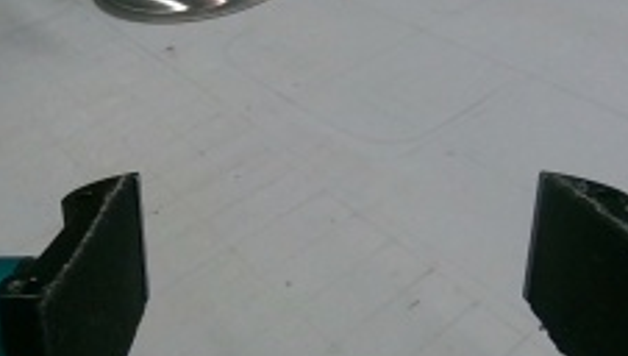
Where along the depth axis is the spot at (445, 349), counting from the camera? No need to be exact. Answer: around 190 millimetres
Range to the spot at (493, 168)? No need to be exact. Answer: around 253 millimetres
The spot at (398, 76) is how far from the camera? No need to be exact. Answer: around 313 millimetres
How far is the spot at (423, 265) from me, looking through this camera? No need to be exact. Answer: around 216 millimetres
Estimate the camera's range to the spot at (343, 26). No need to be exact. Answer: around 359 millimetres
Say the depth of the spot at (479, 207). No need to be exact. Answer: around 236 millimetres
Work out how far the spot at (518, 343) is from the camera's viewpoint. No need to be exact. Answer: around 190 millimetres
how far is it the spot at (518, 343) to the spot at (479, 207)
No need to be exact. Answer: around 61 millimetres
